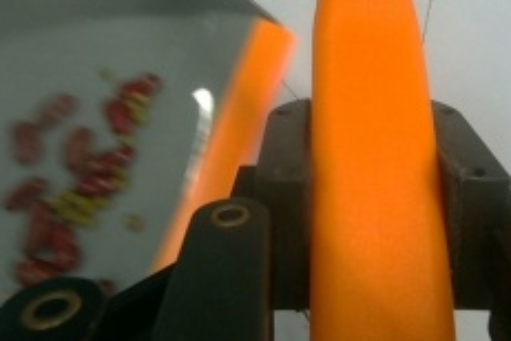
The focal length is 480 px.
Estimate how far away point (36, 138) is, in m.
0.174
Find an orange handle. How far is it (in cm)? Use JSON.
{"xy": [381, 291], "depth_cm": 7.3}
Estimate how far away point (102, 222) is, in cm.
16.2
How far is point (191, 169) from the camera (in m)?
0.172
